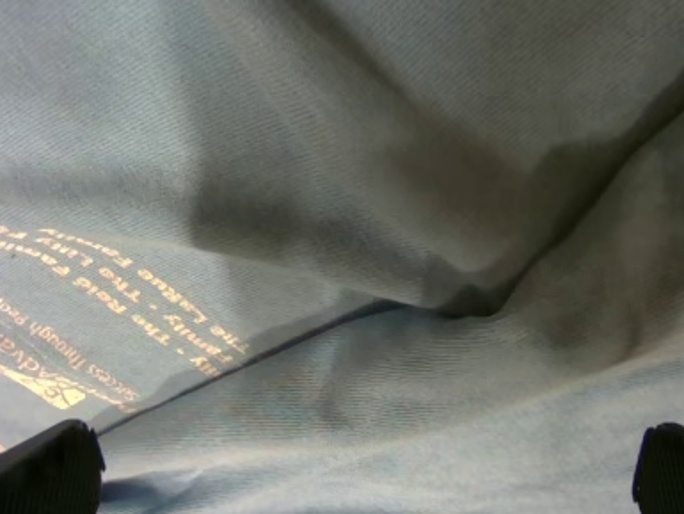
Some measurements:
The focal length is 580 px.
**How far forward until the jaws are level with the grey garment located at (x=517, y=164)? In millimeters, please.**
about 34 mm

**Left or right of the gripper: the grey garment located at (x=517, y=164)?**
right

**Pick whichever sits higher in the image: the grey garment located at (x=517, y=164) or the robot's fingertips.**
the grey garment located at (x=517, y=164)

